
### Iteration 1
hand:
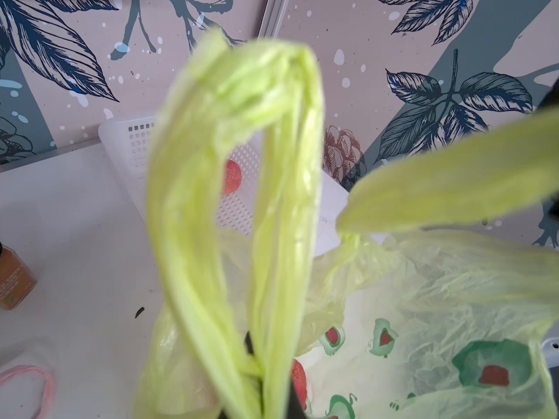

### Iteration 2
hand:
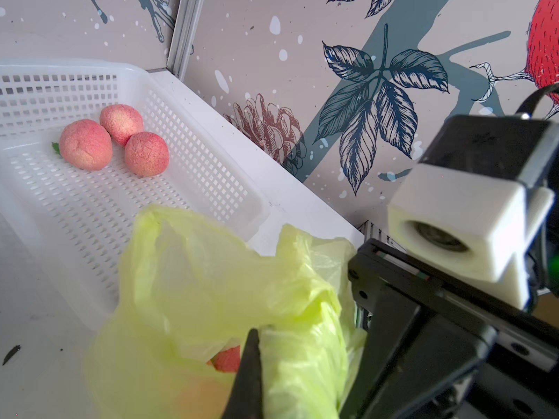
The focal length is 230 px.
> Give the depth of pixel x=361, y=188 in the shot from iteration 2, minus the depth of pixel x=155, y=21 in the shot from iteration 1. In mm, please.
238 mm
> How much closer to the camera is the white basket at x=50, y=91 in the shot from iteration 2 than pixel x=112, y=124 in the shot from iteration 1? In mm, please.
65 mm
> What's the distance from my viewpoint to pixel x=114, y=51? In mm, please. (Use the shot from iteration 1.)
430 mm
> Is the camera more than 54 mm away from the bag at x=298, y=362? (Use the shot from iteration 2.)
yep
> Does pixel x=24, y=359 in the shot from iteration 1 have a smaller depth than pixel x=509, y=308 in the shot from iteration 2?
nope
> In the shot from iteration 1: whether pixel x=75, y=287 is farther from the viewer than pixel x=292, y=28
nope
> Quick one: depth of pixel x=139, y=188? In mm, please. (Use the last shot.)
368 mm
